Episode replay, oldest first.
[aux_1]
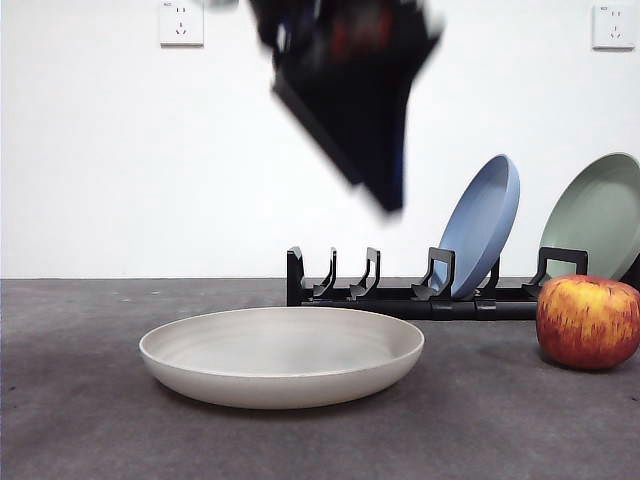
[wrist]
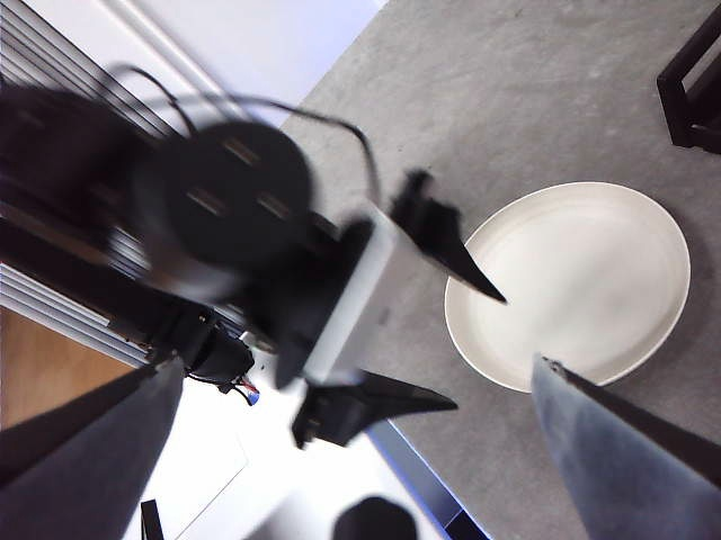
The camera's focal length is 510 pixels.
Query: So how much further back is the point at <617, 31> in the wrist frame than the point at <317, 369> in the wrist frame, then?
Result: approx. 34.0 centimeters
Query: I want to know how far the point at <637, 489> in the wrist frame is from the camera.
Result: approx. 9.4 centimeters
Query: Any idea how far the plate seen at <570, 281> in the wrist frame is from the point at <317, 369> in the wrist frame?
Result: approx. 29.5 centimeters
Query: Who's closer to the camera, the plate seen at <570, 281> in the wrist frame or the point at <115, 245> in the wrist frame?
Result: the point at <115, 245> in the wrist frame
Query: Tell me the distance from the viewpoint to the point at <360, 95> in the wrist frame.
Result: approx. 82.0 centimeters
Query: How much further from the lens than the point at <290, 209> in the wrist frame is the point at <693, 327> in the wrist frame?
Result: approx. 16.7 centimeters
